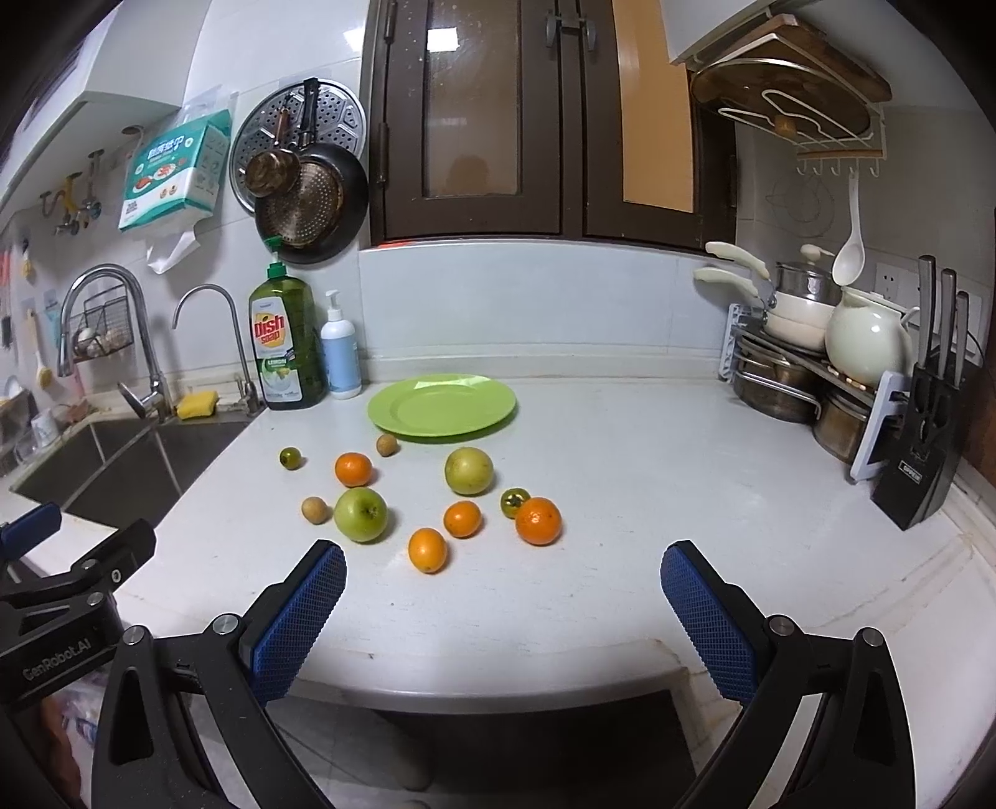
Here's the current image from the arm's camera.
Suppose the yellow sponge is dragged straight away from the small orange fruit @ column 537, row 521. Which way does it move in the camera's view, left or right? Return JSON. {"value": "left"}
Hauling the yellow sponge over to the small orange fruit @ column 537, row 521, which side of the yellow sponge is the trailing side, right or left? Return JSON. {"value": "left"}
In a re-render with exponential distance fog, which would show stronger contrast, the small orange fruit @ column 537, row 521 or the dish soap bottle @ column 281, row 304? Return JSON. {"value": "the small orange fruit"}
